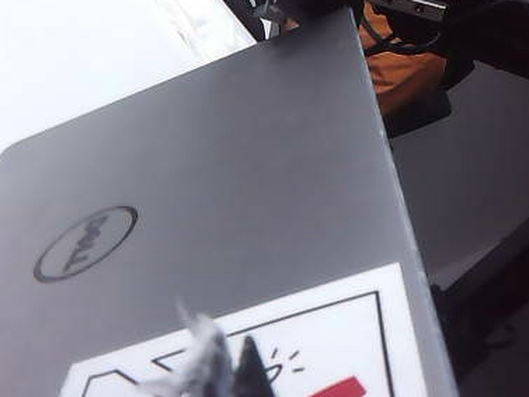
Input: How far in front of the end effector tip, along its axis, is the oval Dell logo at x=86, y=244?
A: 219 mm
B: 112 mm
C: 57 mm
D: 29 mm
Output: B
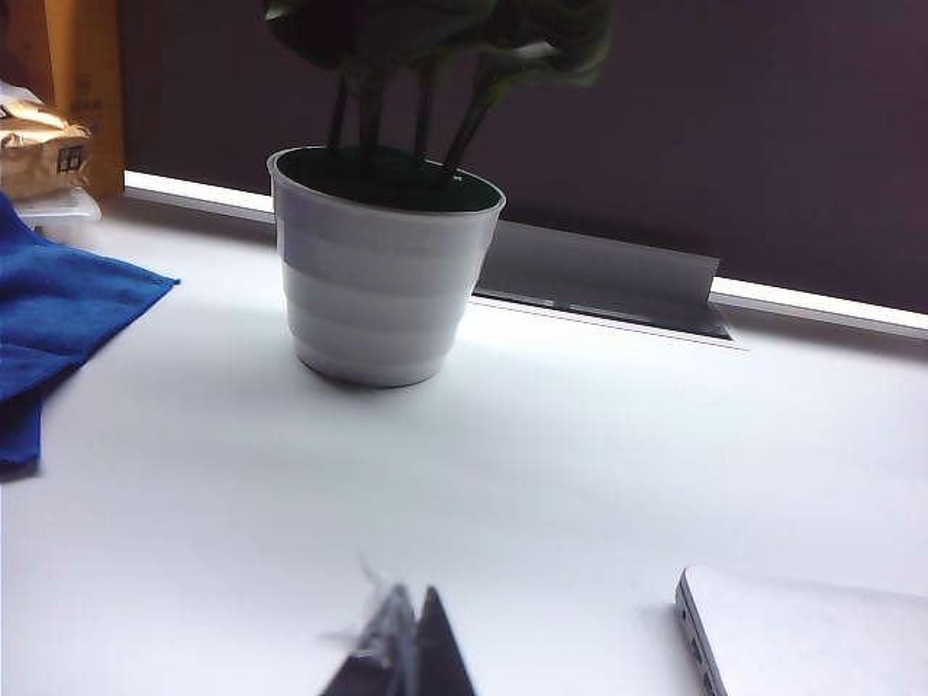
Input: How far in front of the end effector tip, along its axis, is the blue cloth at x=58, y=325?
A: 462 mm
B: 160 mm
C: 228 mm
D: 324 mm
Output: D
